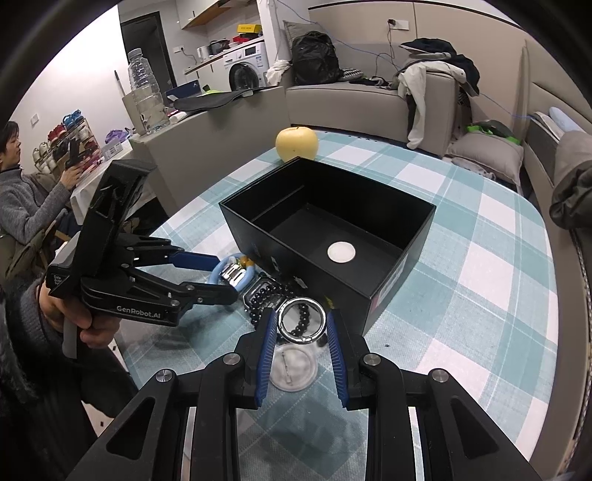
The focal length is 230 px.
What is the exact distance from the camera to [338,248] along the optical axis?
0.25 m

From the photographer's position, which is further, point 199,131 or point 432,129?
point 432,129

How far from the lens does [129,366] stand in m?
0.18

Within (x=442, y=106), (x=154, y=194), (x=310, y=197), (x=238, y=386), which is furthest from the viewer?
(x=442, y=106)

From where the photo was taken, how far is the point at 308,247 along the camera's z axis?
0.26 m

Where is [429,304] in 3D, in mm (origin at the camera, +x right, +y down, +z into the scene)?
(121, 46, 191)

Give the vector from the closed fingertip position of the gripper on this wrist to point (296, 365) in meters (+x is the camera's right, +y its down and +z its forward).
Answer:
(-0.007, 0.053, 0.043)

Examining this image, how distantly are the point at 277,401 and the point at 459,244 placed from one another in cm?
26.1

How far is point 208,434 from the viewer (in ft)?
0.13

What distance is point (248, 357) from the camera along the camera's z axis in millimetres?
78

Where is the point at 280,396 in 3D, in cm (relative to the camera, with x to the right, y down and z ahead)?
(-1.8, 11.1, 15.7)

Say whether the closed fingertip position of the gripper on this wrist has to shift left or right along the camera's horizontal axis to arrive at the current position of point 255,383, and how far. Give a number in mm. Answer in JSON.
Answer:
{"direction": "left", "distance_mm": 17}

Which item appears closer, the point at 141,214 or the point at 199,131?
the point at 199,131

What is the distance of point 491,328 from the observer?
0.16 m

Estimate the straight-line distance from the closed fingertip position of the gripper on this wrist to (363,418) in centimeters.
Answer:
9.8

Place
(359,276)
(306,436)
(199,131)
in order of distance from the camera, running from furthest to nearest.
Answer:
(199,131) → (359,276) → (306,436)

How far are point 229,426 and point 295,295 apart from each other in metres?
0.16

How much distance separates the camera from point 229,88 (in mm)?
1857

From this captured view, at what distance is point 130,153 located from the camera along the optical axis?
1.822 feet

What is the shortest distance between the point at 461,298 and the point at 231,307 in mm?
235

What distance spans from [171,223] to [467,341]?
0.43 m

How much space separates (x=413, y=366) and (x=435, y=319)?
0.166 feet

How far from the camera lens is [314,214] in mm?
294

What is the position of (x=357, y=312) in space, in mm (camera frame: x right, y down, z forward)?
(37, 38, 148)

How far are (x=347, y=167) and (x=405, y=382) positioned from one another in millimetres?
369

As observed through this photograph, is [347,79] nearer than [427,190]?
No

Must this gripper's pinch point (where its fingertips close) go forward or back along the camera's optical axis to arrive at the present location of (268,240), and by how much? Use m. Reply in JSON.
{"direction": "forward", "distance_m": 0.051}
